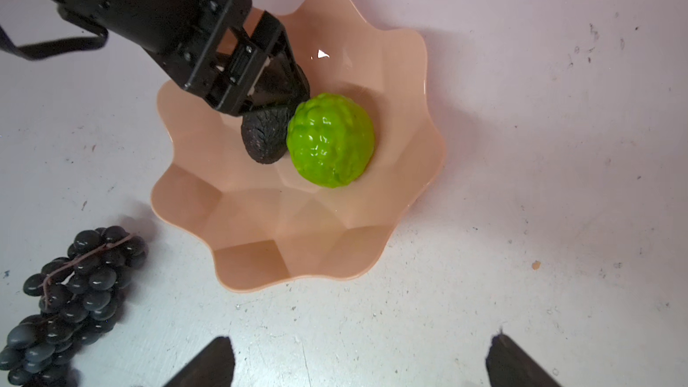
Operator: I'm wondering whether the bumpy lime-green ball is less wide than 10 cm. Write 1 for yes and 0 for no.
Robot: 1
Operator: Looking at this photo, what's the depth of the peach fruit bowl? Reply in plain English.
Robot: The distance between the lens and the peach fruit bowl is 25.4 cm.
